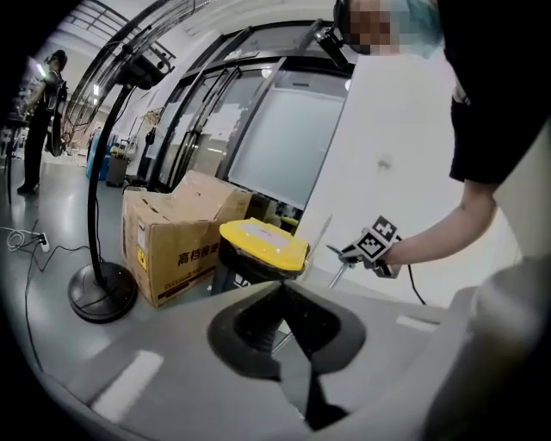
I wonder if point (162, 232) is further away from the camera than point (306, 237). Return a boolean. false
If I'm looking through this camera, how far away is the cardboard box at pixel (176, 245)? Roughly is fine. 51 cm
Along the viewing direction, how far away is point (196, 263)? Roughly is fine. 69 cm
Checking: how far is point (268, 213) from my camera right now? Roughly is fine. 152 cm
